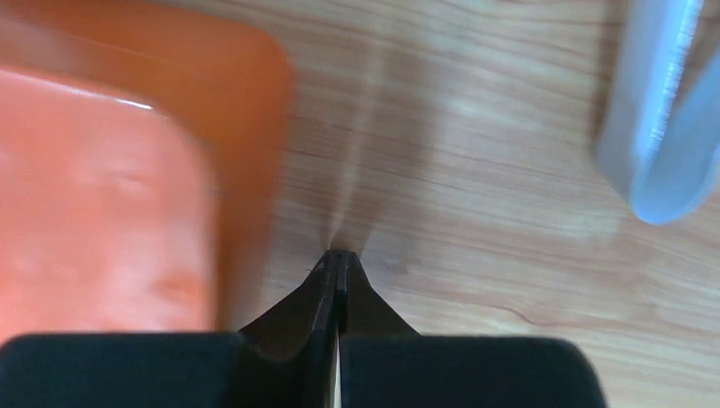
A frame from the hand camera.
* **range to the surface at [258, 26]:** 11.4 centimetres
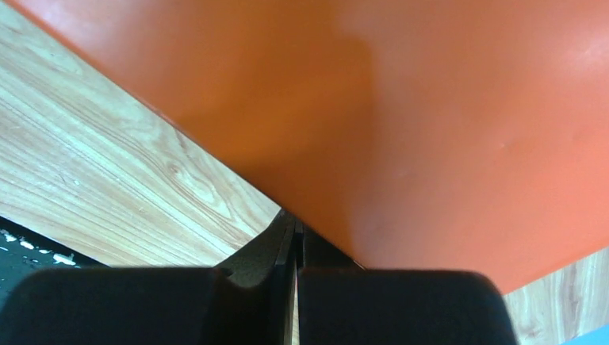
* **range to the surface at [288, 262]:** 8.6 centimetres
